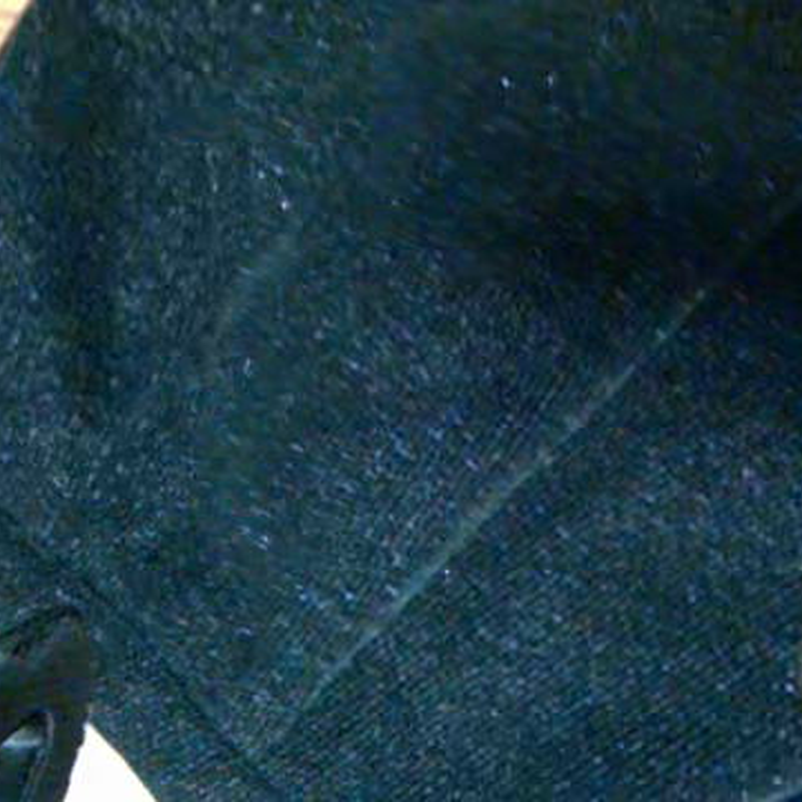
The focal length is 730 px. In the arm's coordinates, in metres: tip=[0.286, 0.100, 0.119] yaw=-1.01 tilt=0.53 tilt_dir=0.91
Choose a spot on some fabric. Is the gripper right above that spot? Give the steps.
Fabric: pixel (468, 382)
Going straight down, the gripper lands at: (523, 539)
Offset right in the image ≈ -0.017 m
Offset up in the image ≈ 0.048 m
Image right, in the arm's axes = (cos(yaw), sin(yaw)) = (cos(-1.01), sin(-1.01)) = (0.532, -0.847)
Image up, in the arm's axes = (-sin(yaw), cos(yaw)) = (0.847, 0.532)
Move = offset right × image right + offset up × image up = -0.017 × (0.532, -0.847) + 0.048 × (0.847, 0.532) = (0.032, 0.040) m
Goal = tip + move = (0.286, 0.100) + (0.032, 0.040) = (0.318, 0.140) m
Distance to move = √(0.032² + 0.040²) = 0.051 m
Lined up (within 0.02 m)? 0.051 ≥ 0.02, so no
